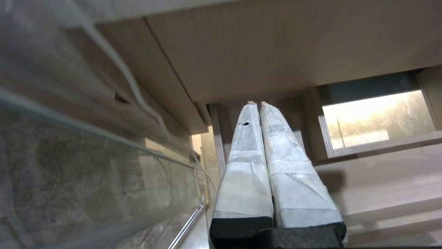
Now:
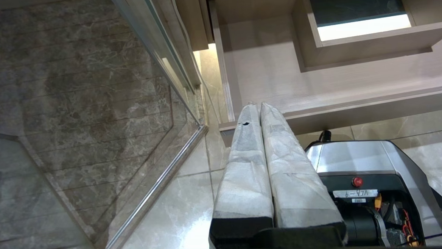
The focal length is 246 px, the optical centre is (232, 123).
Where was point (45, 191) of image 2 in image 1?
out of view
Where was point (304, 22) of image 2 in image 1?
[314, 122]
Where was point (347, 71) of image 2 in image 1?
[359, 162]
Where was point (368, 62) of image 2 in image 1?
[381, 151]
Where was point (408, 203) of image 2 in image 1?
out of view
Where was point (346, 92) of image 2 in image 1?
[357, 187]
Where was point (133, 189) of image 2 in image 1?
out of view
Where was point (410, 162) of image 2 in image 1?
out of view
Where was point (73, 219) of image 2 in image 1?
out of view
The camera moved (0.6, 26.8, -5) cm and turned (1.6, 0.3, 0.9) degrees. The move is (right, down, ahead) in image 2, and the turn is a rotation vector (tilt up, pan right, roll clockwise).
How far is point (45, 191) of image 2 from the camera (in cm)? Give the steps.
Same point in image 1: out of view, so can't triangulate
Estimated depth ≈ 76.2 cm
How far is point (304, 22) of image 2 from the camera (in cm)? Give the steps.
Same point in image 1: (314, 122)
Lens distortion: small
With the camera's turn undone = (314, 122) rotated by (-1.6, -0.3, -0.9) degrees = (313, 128)
Shift in y = 128 − 22 = 106 px
Pixels from centre = 128 − 123 = 5 px
Depth = (focal length × move down − pixels from centre × move ahead) ÷ shift = (246 × 26.8 − 5 × (-5)) ÷ 106 = (6592.8 − (-25)) ÷ 106 = 6617.8 ÷ 106 = 62.4 cm
